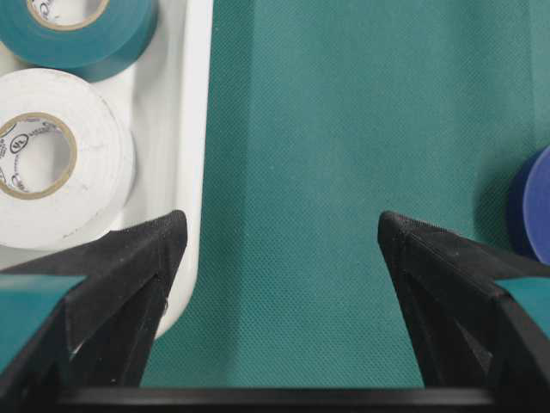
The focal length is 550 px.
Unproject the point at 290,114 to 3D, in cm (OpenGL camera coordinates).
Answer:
(1.1, 4.0, -24.8)

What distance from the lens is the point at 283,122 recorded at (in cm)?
24.7

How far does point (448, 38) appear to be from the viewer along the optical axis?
0.253 m

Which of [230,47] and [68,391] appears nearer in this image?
[68,391]

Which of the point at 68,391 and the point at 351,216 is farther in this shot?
the point at 351,216

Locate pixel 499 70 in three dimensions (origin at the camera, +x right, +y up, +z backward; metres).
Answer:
(0.107, 0.061, -0.250)

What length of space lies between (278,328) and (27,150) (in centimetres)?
13.7

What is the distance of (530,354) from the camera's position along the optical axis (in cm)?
8.5

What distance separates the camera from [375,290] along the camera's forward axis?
23.2 centimetres

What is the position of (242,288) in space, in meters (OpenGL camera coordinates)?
(-0.010, -0.037, -0.233)

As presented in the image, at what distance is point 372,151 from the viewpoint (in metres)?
0.244

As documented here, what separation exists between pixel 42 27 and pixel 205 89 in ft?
0.277

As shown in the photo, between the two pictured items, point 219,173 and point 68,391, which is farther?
point 219,173

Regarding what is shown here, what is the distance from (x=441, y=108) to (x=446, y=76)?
0.053 feet

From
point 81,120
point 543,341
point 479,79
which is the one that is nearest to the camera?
point 543,341

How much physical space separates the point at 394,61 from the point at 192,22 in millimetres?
97

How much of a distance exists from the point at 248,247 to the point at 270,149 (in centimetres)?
4.5

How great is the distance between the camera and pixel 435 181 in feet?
0.788

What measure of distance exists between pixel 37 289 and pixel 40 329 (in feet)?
0.037

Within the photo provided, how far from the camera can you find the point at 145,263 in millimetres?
132

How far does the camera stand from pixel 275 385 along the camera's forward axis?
0.225 m

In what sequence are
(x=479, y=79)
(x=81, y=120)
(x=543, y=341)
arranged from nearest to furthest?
(x=543, y=341)
(x=81, y=120)
(x=479, y=79)

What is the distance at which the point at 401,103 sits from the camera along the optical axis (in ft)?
0.812
